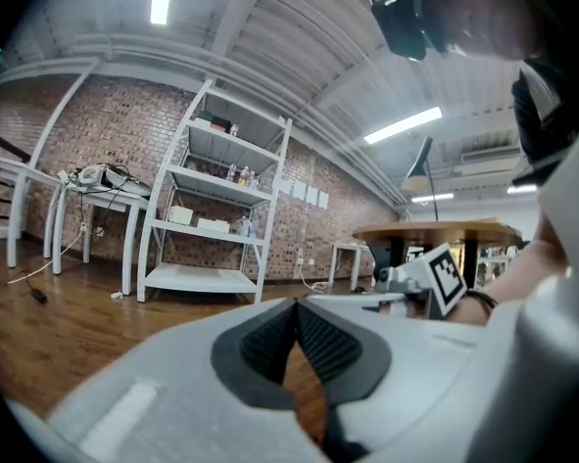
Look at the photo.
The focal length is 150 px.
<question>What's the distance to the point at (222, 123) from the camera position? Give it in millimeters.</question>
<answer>1019 mm</answer>
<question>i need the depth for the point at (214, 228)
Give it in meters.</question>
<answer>1.092 m</answer>
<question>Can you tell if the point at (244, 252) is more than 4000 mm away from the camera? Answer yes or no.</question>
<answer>no</answer>
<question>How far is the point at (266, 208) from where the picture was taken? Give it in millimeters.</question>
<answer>1867 mm</answer>
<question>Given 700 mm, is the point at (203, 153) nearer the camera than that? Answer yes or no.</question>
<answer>no</answer>
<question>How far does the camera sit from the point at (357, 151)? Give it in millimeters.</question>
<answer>2244 mm</answer>
